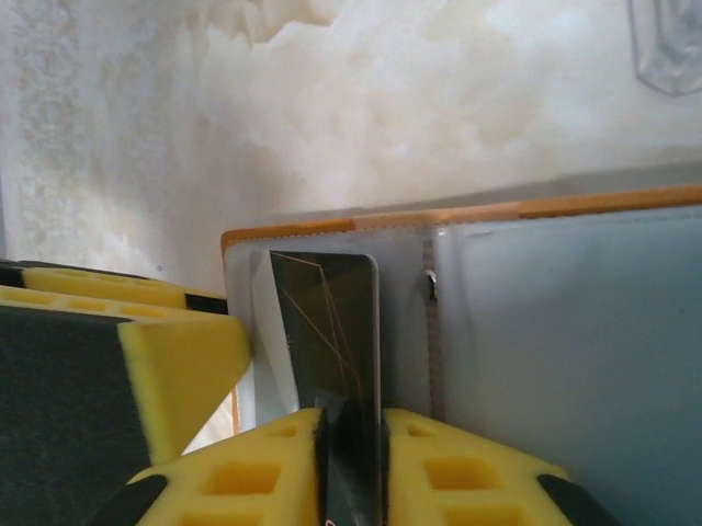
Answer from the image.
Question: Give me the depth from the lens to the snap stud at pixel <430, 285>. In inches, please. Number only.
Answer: 3.4

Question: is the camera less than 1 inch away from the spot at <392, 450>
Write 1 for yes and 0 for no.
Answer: 0

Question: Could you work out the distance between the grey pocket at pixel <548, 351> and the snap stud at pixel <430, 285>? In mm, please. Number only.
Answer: 25

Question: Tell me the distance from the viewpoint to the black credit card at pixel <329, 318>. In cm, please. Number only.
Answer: 9.9

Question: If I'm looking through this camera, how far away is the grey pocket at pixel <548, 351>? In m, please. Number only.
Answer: 0.073

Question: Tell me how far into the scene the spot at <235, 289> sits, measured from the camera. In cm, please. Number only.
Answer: 13.3

